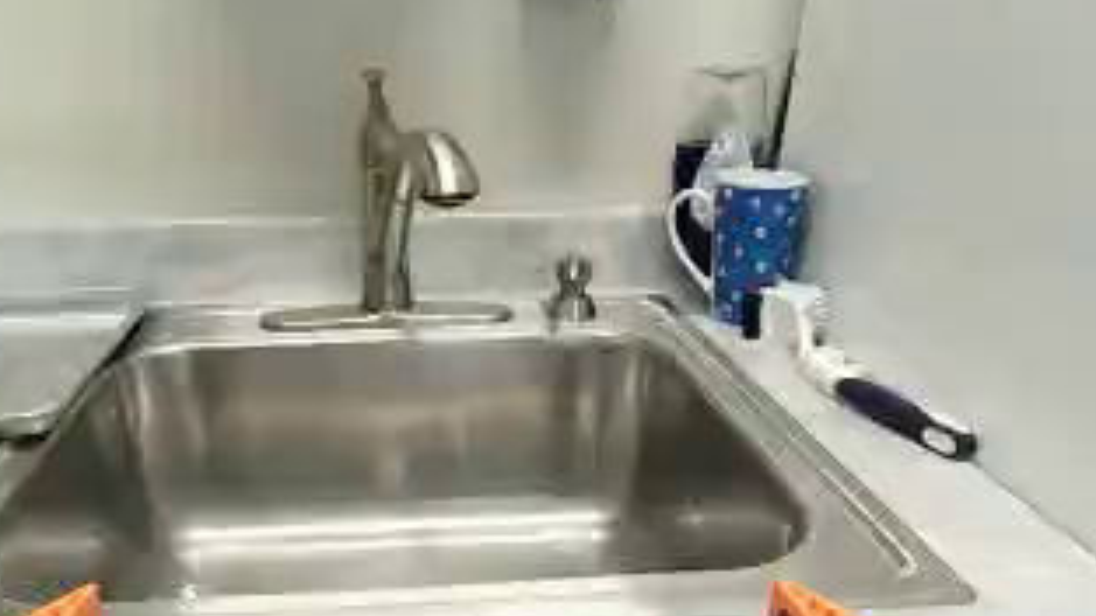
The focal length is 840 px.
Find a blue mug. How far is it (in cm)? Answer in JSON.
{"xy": [758, 211], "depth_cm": 79.4}
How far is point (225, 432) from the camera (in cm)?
85.8
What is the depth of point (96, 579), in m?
0.67
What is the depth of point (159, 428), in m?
0.83
